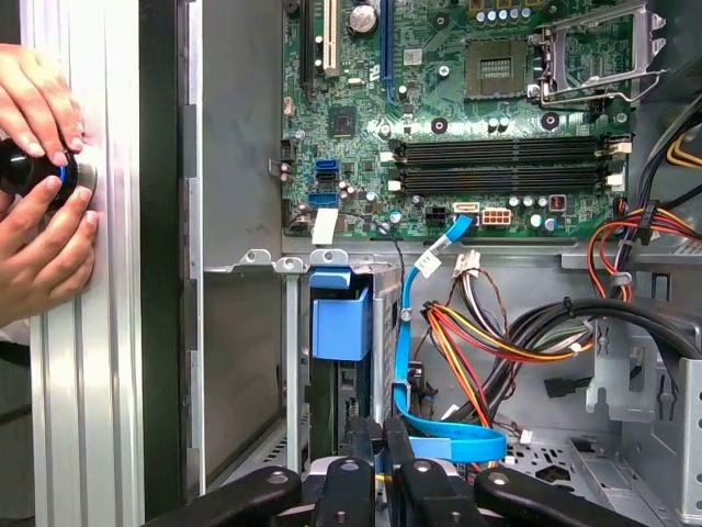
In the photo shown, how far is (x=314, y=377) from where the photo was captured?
195 millimetres

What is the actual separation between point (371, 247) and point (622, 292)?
0.563 ft

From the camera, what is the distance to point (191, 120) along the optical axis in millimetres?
189

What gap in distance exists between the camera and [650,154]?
0.28 m

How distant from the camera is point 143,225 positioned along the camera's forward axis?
18.9cm

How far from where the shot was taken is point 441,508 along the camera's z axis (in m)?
0.09

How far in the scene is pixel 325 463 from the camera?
0.383 feet

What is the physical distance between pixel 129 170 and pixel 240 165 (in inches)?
6.70

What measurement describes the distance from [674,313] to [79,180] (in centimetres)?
45.6

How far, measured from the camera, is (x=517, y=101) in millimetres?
301

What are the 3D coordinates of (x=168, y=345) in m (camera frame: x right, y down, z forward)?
(-0.080, 0.033, 0.189)

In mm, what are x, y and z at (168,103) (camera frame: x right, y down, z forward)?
(-78, -71, 184)

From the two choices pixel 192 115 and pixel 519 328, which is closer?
pixel 192 115

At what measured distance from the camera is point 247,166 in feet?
0.95

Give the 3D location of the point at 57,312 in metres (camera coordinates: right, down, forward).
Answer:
(-0.282, 0.041, 0.412)

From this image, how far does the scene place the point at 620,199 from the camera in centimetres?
28.0

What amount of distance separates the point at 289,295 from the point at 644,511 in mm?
228

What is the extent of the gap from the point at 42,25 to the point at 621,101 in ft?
1.62

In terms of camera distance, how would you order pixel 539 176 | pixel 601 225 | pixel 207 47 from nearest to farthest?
pixel 207 47 < pixel 601 225 < pixel 539 176

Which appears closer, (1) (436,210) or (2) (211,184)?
(2) (211,184)

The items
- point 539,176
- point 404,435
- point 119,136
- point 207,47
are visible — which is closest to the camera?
point 404,435

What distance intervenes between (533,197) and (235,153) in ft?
0.66

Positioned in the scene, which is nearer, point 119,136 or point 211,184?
point 211,184
